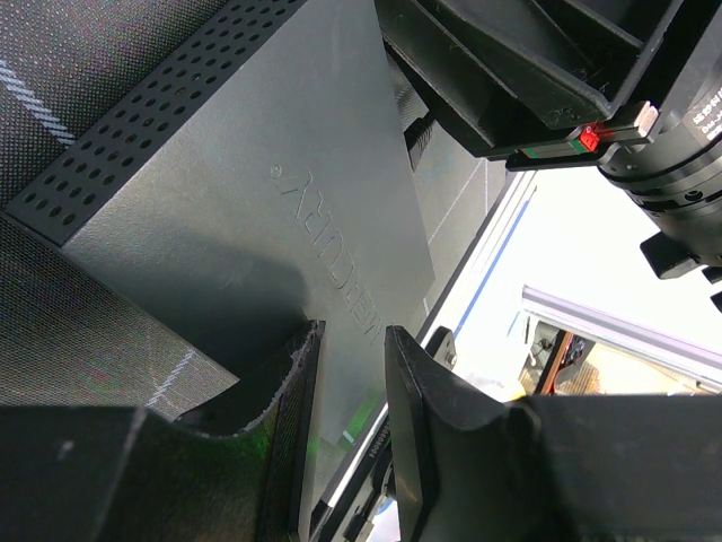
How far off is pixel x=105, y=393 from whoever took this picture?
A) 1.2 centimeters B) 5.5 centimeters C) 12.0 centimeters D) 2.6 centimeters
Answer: C)
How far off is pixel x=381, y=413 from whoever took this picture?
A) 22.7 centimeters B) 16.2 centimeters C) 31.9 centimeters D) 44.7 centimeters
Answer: C)
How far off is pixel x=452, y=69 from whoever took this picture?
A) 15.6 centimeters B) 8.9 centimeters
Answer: A)
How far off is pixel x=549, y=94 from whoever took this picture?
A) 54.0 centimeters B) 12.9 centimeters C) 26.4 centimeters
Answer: B)
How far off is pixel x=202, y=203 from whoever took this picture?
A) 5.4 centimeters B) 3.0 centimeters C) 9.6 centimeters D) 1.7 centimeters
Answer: C)
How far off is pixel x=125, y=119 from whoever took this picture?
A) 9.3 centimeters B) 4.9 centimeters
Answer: A)
